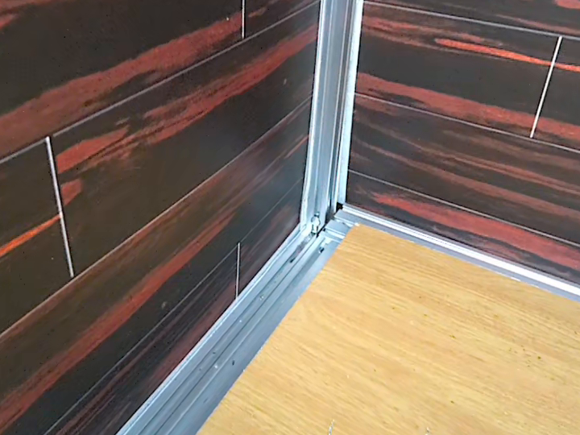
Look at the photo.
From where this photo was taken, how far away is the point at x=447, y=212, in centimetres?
Roughly 70.8 cm from the viewpoint.
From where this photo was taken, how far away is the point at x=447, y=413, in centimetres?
Roughly 51.4 cm from the viewpoint.
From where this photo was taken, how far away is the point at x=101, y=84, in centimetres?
Roughly 35.0 cm from the viewpoint.
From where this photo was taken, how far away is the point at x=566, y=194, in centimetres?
Roughly 63.0 cm from the viewpoint.
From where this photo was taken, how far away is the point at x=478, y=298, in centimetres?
Roughly 63.4 cm from the viewpoint.
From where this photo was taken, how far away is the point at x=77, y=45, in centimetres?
Roughly 32.2 cm from the viewpoint.
